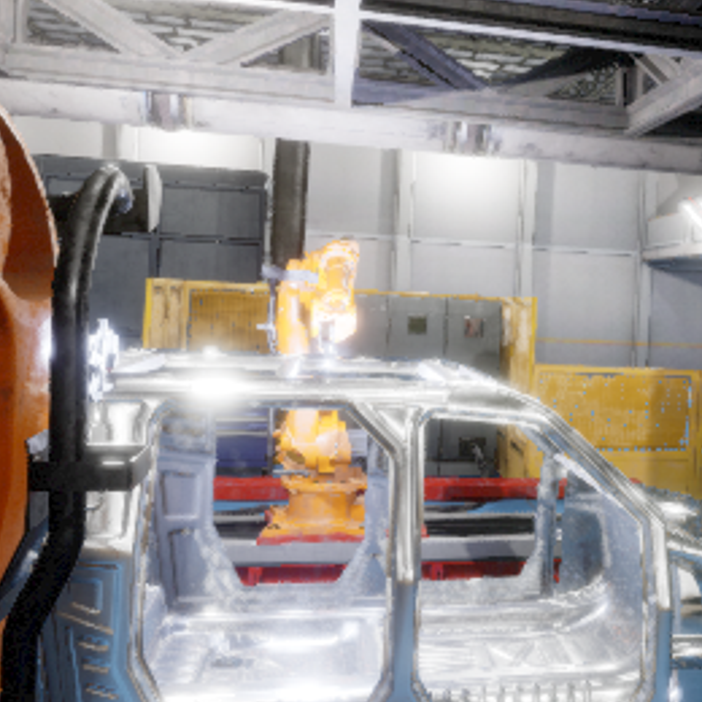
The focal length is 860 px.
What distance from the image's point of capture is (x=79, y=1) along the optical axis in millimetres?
5712

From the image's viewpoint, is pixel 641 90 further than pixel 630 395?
No

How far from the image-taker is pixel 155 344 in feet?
32.3

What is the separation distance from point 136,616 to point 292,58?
10143 millimetres

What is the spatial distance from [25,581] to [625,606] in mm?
3858

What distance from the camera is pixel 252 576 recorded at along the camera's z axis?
649cm

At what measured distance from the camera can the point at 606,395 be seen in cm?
946

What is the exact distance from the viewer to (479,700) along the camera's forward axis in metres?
3.85

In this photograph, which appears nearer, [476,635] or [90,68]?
[476,635]

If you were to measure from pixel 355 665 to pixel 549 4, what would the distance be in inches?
128

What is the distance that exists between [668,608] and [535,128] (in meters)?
3.74

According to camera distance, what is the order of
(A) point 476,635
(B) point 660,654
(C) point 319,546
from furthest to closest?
(C) point 319,546
(A) point 476,635
(B) point 660,654

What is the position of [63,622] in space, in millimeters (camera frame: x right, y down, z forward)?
(-847, 836, 2985)

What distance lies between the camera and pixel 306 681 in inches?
157

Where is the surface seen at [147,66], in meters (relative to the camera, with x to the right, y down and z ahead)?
(-1.21, -1.79, 5.73)

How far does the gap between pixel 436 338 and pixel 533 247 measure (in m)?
17.6

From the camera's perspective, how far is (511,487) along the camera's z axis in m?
7.36

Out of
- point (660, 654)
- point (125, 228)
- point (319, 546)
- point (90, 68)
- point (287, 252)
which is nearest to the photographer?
point (125, 228)

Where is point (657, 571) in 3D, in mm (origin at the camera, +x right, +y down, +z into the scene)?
(1135, 813, 3056)

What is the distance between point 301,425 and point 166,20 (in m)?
20.4

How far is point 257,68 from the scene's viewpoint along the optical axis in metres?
5.70

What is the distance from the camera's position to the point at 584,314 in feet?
90.7

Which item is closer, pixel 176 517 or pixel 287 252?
pixel 176 517
